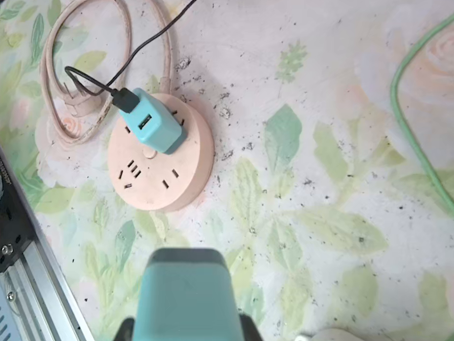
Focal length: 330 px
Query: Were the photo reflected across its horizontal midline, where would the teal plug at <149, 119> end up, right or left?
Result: Left.
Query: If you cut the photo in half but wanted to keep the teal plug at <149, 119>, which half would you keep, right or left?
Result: Left.
